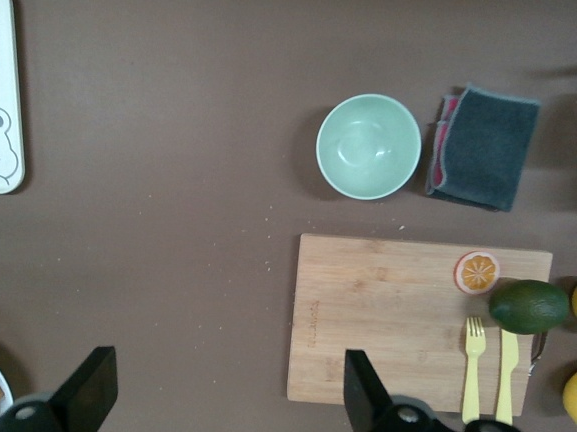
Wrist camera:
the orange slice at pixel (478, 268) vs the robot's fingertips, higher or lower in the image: higher
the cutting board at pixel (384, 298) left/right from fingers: 17.9 cm to the right
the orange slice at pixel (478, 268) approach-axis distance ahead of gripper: 32.7 cm
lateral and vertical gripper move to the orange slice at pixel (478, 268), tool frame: 29.7 cm to the right, then 4.4 cm down
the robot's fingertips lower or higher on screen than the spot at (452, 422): higher
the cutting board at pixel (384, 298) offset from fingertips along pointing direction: 33.8 cm
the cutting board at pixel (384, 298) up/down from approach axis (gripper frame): 8.7 cm down
